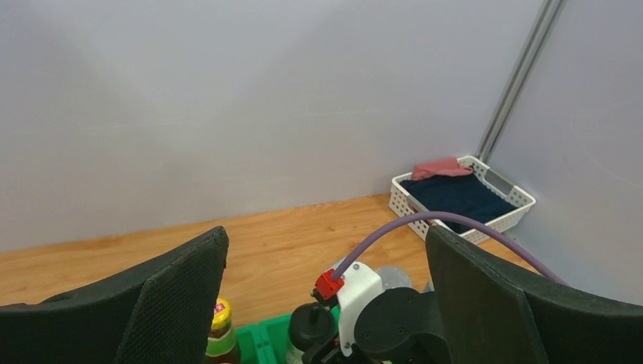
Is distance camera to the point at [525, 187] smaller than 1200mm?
yes

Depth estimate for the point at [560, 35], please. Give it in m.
0.718m

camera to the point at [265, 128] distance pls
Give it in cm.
67.2cm

